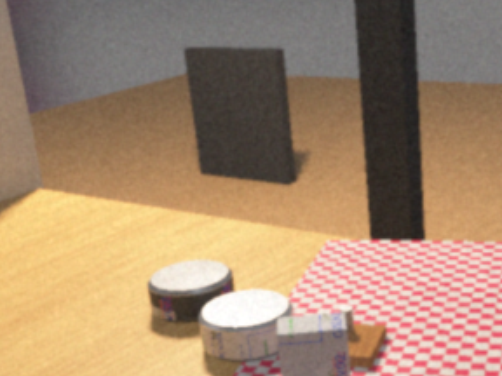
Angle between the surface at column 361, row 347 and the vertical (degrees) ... 90 degrees
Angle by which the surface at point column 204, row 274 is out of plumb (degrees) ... 90 degrees
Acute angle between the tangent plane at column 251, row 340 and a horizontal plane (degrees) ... 89 degrees
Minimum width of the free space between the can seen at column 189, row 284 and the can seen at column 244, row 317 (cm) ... 3 cm
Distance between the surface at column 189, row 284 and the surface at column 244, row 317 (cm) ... 11 cm
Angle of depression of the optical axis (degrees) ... 16 degrees
